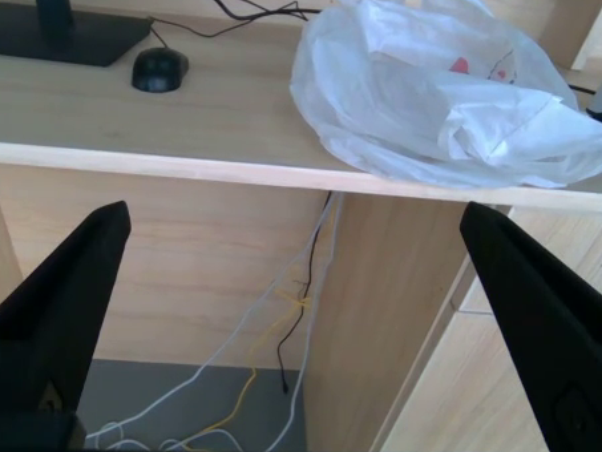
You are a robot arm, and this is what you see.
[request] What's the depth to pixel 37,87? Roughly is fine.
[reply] 0.40 meters
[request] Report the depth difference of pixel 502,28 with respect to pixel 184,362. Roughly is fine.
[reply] -0.70 meters
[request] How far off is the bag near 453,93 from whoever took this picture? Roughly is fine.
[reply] 0.25 meters
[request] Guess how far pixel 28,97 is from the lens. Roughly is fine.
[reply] 0.37 meters
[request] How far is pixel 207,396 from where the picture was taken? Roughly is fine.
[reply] 1.11 meters
